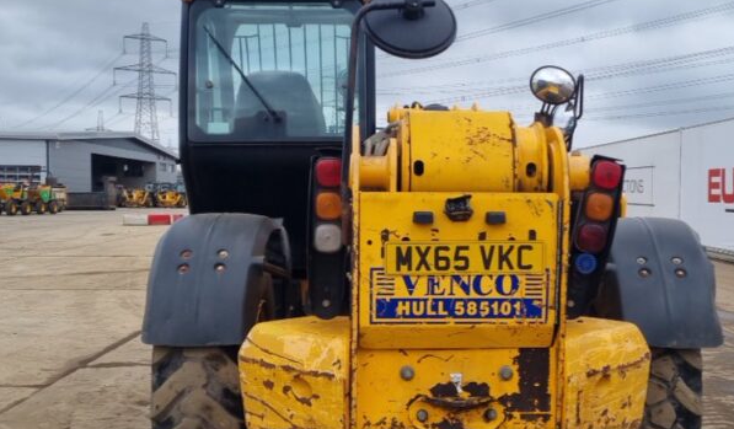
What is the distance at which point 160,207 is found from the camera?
208ft

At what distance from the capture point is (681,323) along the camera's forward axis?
11.9ft

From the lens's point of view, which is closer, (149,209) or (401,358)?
(401,358)

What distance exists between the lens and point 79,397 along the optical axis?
6.55 metres

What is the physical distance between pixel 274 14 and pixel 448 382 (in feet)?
8.77

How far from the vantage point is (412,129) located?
3.38 m

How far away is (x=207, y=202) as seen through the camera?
5.05 meters

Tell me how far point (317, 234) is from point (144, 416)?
3.14 meters

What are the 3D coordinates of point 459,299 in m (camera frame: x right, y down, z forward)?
(0.34, 0.31, 3.17)

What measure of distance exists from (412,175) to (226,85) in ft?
6.63

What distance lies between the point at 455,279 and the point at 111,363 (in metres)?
5.55

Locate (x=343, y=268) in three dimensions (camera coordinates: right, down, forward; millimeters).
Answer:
(-94, 220, 3528)

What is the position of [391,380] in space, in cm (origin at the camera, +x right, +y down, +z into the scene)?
(9, 62, 325)

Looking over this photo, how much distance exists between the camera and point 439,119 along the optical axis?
11.2 feet

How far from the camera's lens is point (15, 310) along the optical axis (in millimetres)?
11269

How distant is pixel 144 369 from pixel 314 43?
3.85m

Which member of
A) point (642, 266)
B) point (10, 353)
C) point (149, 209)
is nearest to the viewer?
point (642, 266)

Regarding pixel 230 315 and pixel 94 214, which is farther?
pixel 94 214

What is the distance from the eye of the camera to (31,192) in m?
48.2

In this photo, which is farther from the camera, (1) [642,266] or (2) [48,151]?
(2) [48,151]

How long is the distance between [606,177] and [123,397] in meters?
4.52

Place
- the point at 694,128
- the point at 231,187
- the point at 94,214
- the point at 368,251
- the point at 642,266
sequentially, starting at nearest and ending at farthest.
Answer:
1. the point at 368,251
2. the point at 642,266
3. the point at 231,187
4. the point at 694,128
5. the point at 94,214

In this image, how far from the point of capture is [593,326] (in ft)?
11.2
